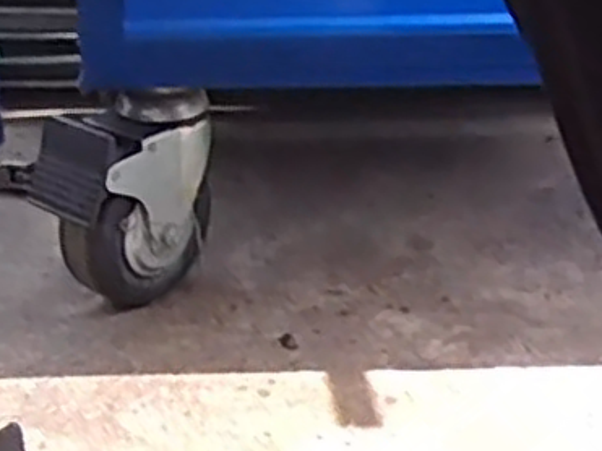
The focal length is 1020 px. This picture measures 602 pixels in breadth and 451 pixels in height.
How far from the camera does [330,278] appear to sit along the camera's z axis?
0.826 meters

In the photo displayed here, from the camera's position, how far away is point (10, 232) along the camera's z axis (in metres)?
0.858

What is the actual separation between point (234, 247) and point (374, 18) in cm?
27.1

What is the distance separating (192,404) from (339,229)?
0.289 m

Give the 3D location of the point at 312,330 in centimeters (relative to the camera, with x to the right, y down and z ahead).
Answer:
(0.8, 7.7, 75.1)

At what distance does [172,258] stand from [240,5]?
8.50 inches

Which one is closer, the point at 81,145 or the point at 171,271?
the point at 81,145

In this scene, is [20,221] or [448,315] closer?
[448,315]

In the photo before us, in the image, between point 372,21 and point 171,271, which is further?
point 171,271

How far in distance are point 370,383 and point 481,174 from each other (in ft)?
1.246

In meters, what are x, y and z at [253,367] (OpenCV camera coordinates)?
(-0.033, 0.099, 0.703)

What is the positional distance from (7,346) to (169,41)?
0.251 meters

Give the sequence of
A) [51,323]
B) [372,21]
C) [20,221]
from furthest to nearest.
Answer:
1. [20,221]
2. [51,323]
3. [372,21]

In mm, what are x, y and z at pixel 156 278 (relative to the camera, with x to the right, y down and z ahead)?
(-109, 40, 760)

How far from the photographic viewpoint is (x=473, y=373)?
70.8 cm

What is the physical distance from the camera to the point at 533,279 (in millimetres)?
827

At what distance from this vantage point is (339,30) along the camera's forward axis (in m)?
0.655

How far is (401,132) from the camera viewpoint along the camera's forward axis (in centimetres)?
112.1

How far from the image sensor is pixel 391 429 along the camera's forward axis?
0.647 m

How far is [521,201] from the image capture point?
952mm

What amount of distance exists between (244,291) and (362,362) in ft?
0.421

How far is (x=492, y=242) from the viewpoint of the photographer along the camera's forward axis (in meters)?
0.880

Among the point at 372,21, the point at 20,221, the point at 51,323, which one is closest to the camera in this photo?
the point at 372,21
